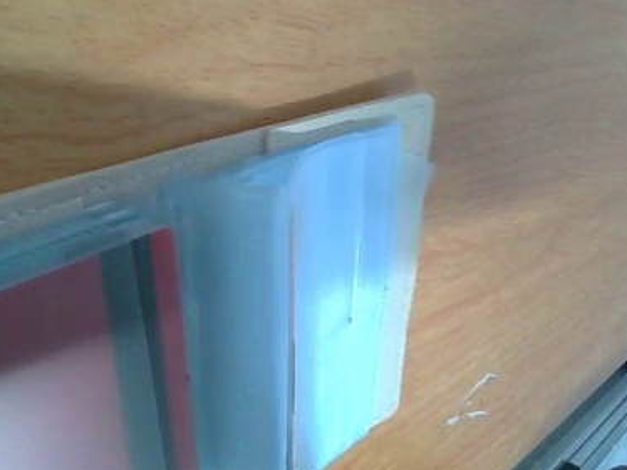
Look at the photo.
From where the camera stands, is the spot at x=118, y=47 or the spot at x=324, y=237 closer?
A: the spot at x=324, y=237 B: the spot at x=118, y=47
Answer: B
Find the depth of the spot at x=381, y=182.
A: 10.7 cm B: 16.7 cm
Answer: B
Could you estimate how far the spot at x=218, y=361 is from the camera?
A: 9.4 cm B: 14.0 cm
Answer: B
Find the depth of the spot at x=314, y=125.
A: 9.1 cm B: 14.7 cm
Answer: B
What is the depth value of the spot at x=503, y=284?
A: 27.8 cm B: 8.6 cm C: 15.4 cm
Answer: A
For this image, determine the depth of the spot at x=287, y=224.
A: 6.4 cm B: 13.9 cm
Answer: B
What's the spatial distance between the spot at x=324, y=237 and the spot at x=381, y=182?
A: 2.4 cm B: 4.6 cm C: 1.2 cm D: 8.7 cm
Answer: A
